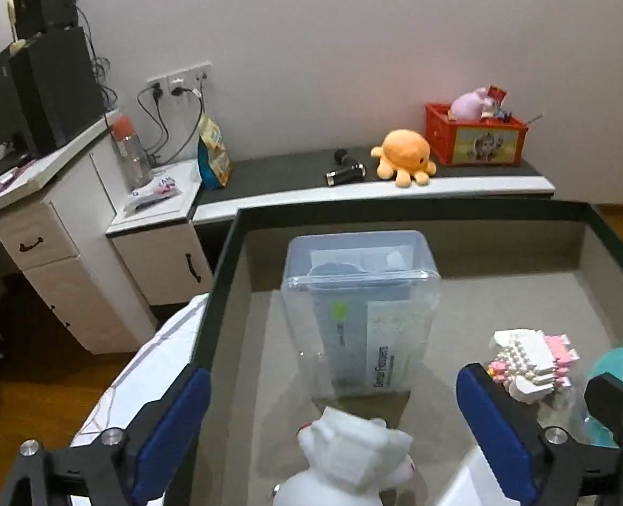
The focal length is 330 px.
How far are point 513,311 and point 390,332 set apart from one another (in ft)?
0.423

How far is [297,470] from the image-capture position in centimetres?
14.0

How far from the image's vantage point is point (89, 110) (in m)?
0.847

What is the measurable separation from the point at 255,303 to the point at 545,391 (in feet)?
0.637

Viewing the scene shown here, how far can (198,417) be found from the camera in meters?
0.093

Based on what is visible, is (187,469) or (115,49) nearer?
(187,469)

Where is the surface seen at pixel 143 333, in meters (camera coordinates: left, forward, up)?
(0.603, 1.046, -0.275)

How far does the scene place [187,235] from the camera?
92.4 cm

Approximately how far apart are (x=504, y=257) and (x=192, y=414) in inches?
9.36

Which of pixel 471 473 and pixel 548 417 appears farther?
pixel 548 417

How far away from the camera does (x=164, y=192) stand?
943 millimetres

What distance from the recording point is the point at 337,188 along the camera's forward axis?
0.944m

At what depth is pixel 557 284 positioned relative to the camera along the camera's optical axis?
0.685 feet

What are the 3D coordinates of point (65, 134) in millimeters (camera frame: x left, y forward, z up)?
(745, 748, 371)

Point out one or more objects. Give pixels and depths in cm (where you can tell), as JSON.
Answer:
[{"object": "low shelf", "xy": [284, 173], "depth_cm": 106.3}, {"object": "white duck", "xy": [332, 501], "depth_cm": 9.6}, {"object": "grey tray", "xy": [601, 265], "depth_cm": 18.3}, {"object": "desk", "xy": [16, 189]}]

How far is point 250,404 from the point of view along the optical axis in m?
0.171

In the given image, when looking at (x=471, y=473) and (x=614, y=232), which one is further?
(x=614, y=232)

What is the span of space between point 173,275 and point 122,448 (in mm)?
1048
